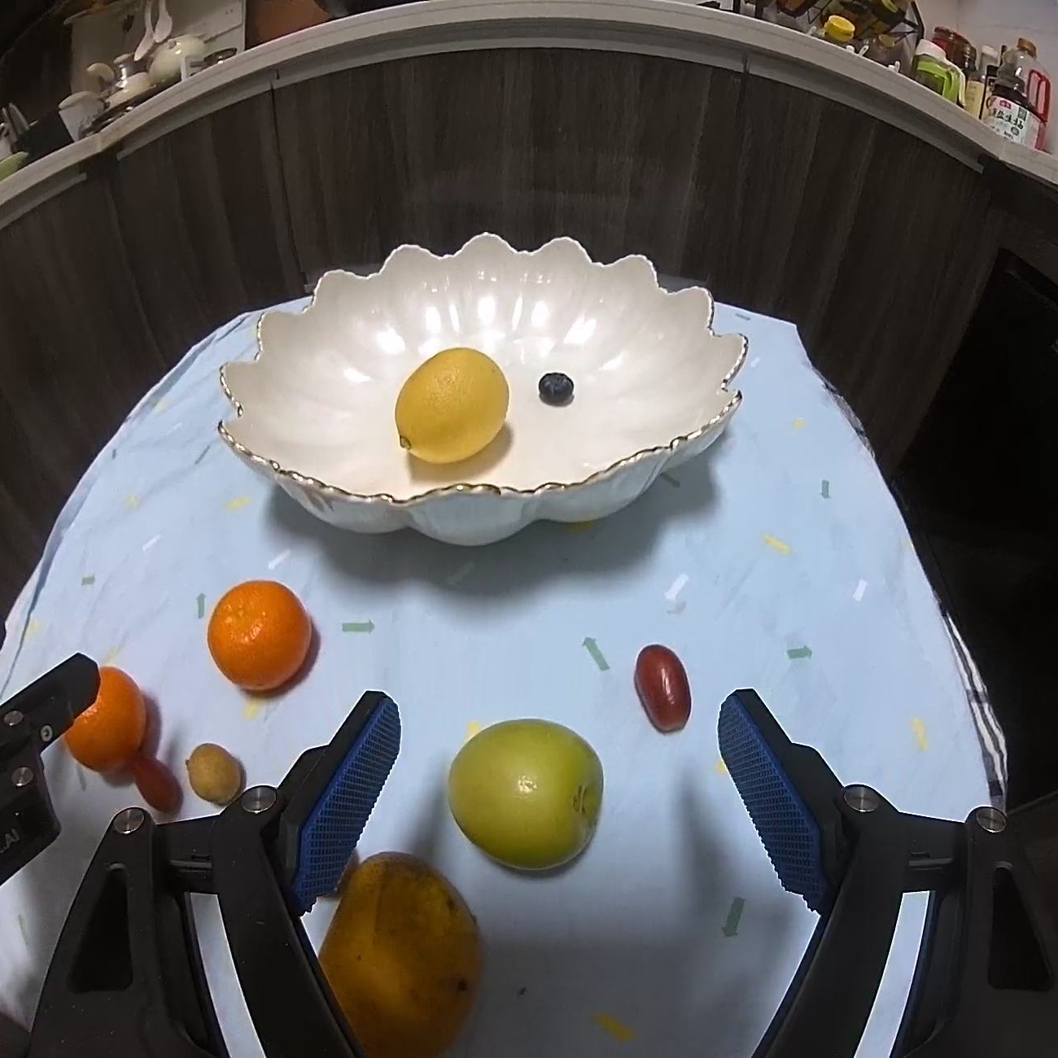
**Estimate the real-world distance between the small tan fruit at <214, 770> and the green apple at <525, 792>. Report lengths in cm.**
11.7

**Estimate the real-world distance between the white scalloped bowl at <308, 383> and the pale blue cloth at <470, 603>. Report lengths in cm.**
18.1

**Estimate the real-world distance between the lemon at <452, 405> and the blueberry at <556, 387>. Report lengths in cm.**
8.3

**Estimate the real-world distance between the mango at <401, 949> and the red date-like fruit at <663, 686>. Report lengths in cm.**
12.5

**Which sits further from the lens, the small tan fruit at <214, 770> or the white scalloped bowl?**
white scalloped bowl

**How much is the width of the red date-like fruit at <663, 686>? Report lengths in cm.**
1.9

